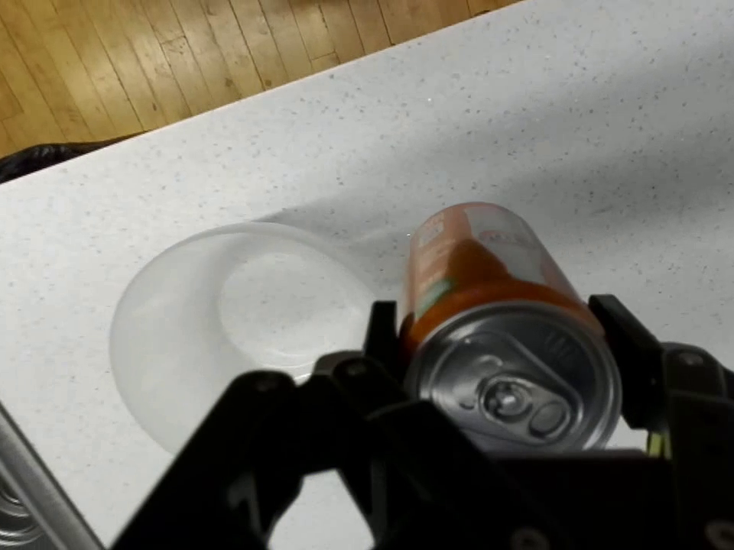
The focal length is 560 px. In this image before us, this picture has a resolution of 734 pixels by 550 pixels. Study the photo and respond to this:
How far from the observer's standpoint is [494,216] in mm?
192

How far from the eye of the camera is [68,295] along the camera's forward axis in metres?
0.461

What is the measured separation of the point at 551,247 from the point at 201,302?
279 millimetres

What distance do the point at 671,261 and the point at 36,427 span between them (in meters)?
0.560

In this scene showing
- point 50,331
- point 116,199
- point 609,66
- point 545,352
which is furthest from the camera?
point 50,331

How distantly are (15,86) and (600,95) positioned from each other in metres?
1.329

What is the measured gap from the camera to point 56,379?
49.2 centimetres

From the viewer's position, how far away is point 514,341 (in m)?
0.130

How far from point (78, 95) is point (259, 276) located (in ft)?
3.541

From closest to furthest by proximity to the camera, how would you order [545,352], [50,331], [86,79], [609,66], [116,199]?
[545,352] < [609,66] < [116,199] < [50,331] < [86,79]

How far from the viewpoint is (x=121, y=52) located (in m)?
1.240

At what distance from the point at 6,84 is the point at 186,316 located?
45.67 inches

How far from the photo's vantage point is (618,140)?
402 mm

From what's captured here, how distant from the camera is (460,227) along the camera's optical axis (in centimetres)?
18.3

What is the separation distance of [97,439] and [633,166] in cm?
50.7

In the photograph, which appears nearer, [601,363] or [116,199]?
[601,363]

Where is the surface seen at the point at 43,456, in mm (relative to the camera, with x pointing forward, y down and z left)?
(525, 166, 294)

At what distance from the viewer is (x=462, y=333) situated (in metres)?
0.131

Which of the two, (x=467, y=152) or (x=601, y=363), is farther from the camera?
(x=467, y=152)

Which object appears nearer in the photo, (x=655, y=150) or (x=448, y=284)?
(x=448, y=284)

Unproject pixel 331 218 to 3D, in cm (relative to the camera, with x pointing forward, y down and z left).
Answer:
(43.1, -4.4, 2.7)

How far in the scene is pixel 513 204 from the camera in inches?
16.61

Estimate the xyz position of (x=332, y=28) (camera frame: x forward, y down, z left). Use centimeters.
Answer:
(120.0, -52.5, 7.3)
